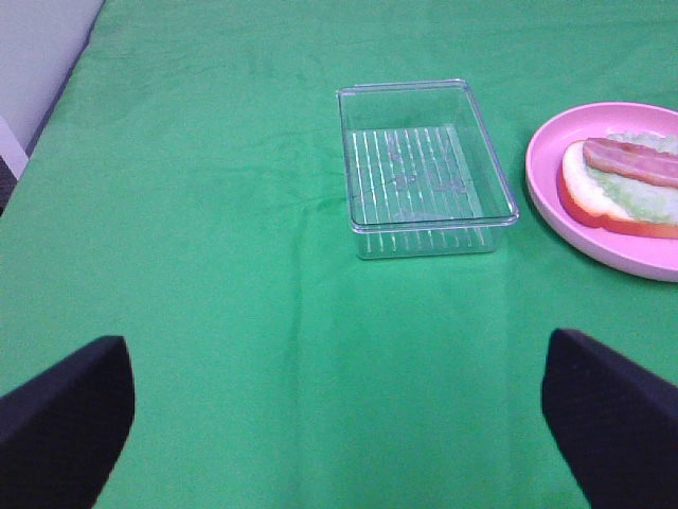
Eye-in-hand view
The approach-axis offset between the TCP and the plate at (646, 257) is 29.7 cm.
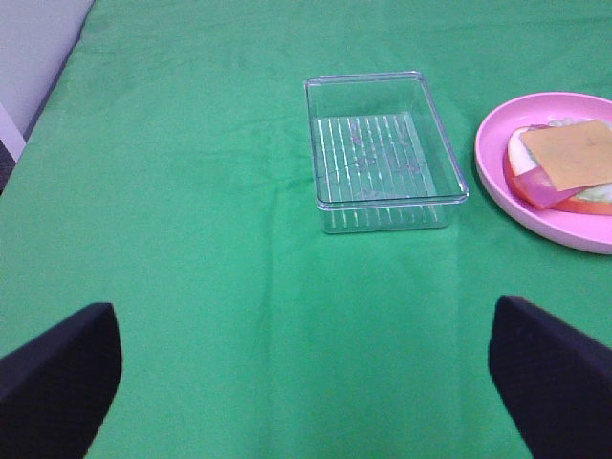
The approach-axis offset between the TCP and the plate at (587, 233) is 29.4 cm.
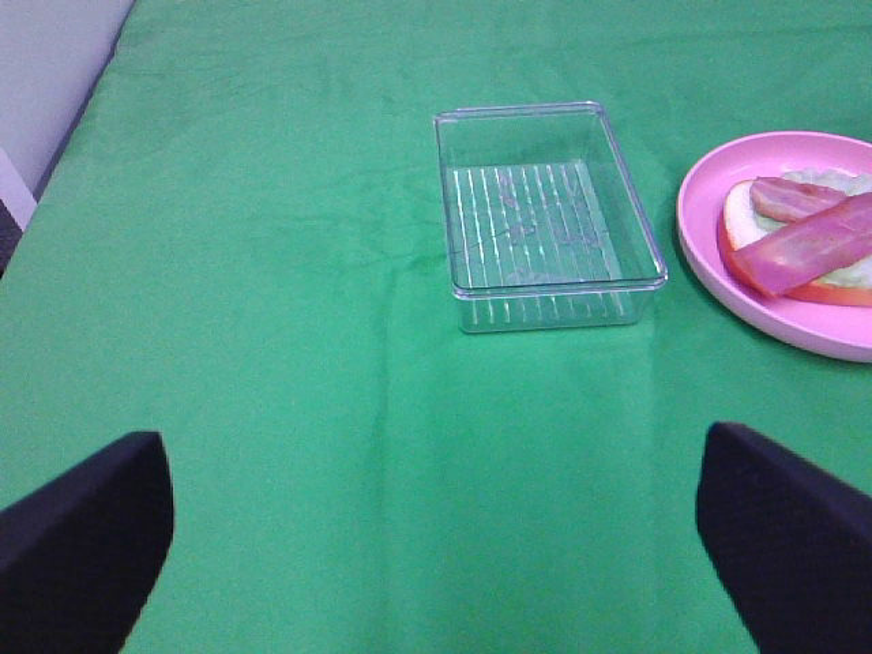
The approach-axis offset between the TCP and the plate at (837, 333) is 29.4 cm.
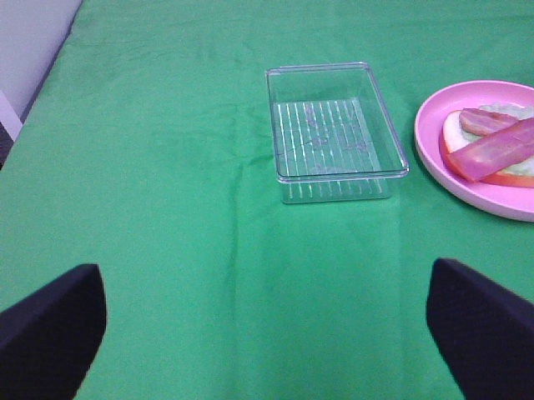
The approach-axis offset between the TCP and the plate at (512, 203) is 29.4 cm.
